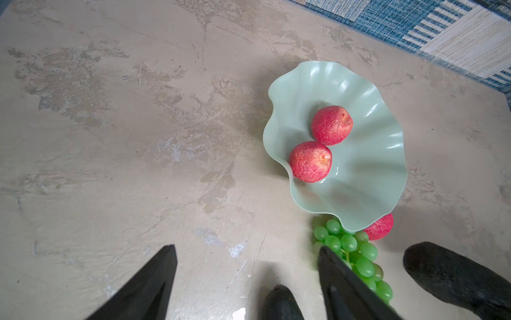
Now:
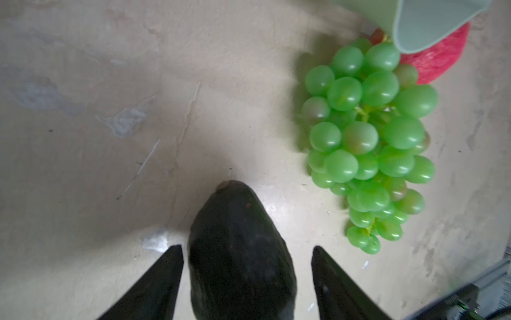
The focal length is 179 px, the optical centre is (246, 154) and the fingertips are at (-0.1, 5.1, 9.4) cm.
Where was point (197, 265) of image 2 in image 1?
out of view
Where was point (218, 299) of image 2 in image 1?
out of view
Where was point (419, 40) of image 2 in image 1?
[359, 225]
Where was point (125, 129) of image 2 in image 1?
[235, 253]
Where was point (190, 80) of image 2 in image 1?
[262, 231]
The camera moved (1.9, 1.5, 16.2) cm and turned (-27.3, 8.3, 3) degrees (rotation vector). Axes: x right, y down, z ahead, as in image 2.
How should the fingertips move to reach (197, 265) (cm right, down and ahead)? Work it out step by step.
In image 1: out of view, so can't triangulate
Depth by eye ≈ 9.1 cm
Right of the camera ≈ -2.5 cm
Down from the camera ≈ 5.2 cm
From the fingertips = (right, down, depth) - fingertips = (-2.5, 5.2, 9.1) - (-0.1, 5.1, 9.4) = (-2.4, 0.1, -0.3) cm
Would the fingertips close on that exact spot? maybe
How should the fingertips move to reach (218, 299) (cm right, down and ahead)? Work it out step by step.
In image 1: out of view, so can't triangulate
Depth by eye ≈ 8.4 cm
Right of the camera ≈ -1.3 cm
Down from the camera ≈ 6.3 cm
From the fingertips = (right, down, depth) - fingertips = (-1.3, 6.3, 8.4) - (-0.1, 5.1, 9.4) = (-1.2, 1.2, -1.0) cm
Would the fingertips close on that exact spot? yes
